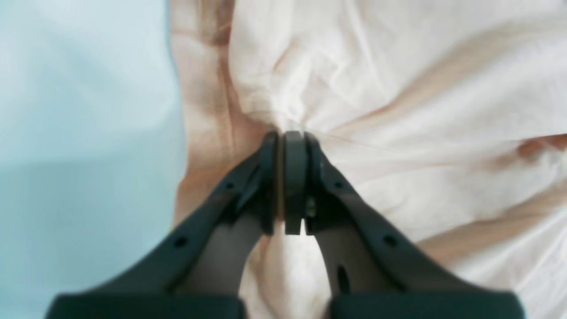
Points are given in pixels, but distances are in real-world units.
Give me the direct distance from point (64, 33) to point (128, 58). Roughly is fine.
29 mm
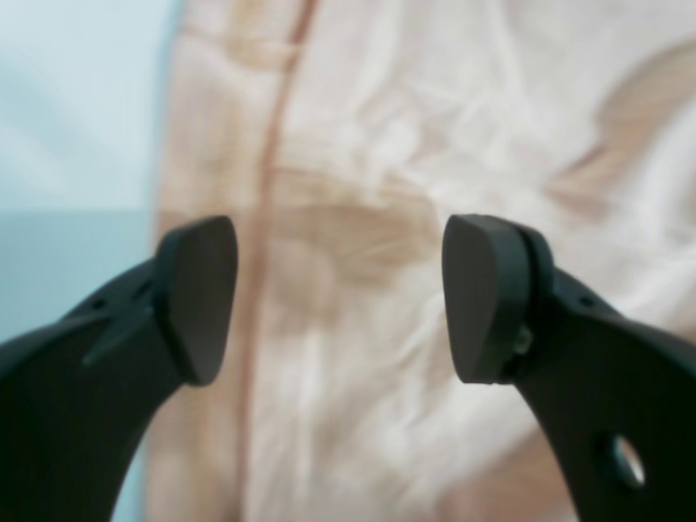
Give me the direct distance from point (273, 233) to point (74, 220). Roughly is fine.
59 mm
